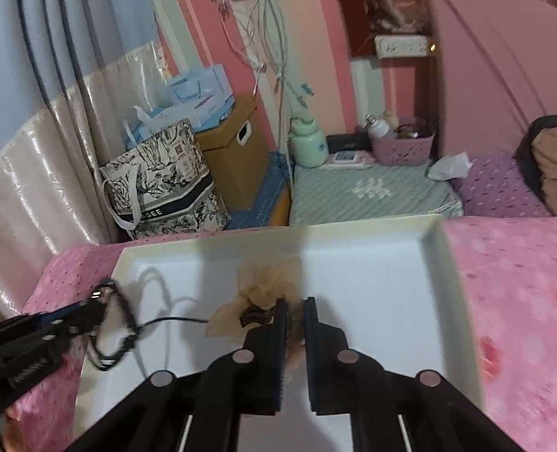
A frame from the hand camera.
Question: How much distance separates the camera from the spot at 97,128? (Unit: millimeters) Format: JSON
Answer: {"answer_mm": 485}

Question: Which lies at the greater depth: the spot at 140,229 or the spot at 432,294? Format: JSON
Answer: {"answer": "spot at 140,229"}

Question: Is the spot at 228,62 nearer the camera than the spot at 197,383, or is it the reverse? Format: JSON
Answer: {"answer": "spot at 197,383"}

Question: Nearer to camera: the spot at 324,119, or the spot at 89,325? Format: JSON
Answer: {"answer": "spot at 89,325"}

